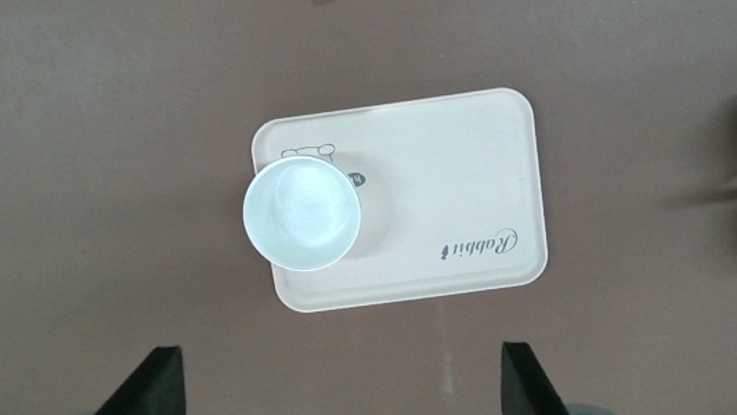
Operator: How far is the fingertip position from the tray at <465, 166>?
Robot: My estimate: 436mm.
